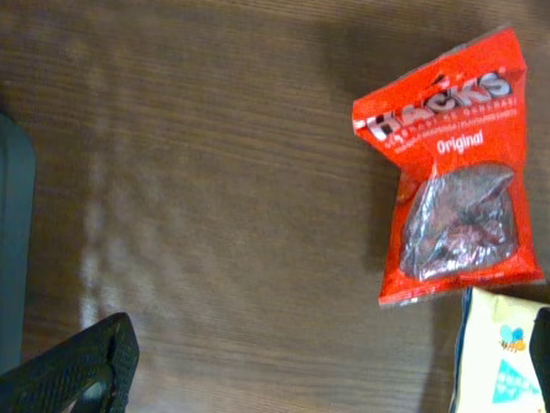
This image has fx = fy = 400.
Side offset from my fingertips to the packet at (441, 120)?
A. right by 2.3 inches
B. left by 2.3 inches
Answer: A
